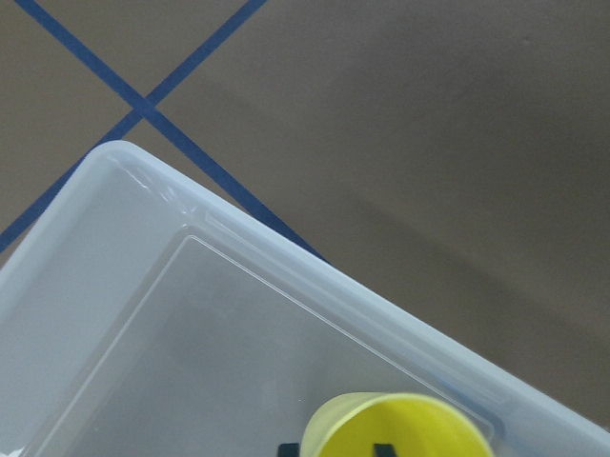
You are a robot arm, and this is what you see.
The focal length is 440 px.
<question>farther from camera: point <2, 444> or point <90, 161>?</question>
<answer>point <2, 444></answer>
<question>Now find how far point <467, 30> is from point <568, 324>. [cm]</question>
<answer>19.8</answer>
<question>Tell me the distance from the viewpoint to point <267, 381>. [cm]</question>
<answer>25.2</answer>
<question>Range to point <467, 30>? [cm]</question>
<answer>29.8</answer>
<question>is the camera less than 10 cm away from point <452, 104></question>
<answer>no</answer>
